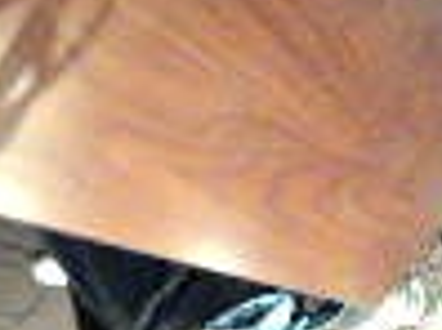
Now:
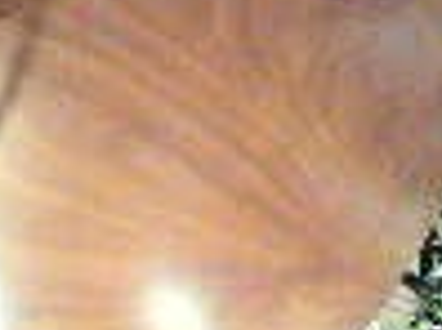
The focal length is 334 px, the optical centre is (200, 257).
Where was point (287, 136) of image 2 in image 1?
[343, 15]
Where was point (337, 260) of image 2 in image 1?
[388, 166]
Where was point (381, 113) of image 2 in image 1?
[429, 22]
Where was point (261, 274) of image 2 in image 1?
[316, 152]
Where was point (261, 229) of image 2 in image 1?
[318, 101]
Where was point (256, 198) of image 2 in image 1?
[315, 67]
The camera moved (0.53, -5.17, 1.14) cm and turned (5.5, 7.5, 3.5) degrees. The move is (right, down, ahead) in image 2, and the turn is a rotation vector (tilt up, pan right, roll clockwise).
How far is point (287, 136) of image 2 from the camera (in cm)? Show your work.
Match in image 1: (343, 15)
Lens distortion: too large to triangulate
Depth ≈ 13.2 cm
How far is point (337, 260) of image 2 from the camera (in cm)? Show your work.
Match in image 1: (388, 166)
Lens distortion: too large to triangulate
Depth ≈ 21.8 cm
